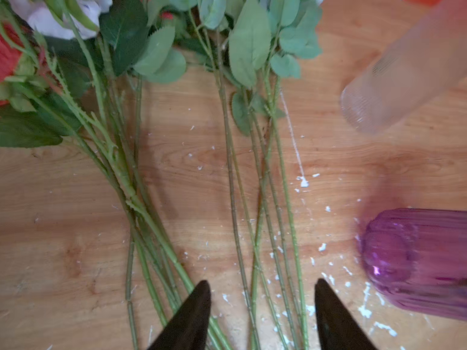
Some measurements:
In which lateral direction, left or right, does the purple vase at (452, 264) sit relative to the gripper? right
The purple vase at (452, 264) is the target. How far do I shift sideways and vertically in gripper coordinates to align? right: 16.0 cm, down: 5.1 cm
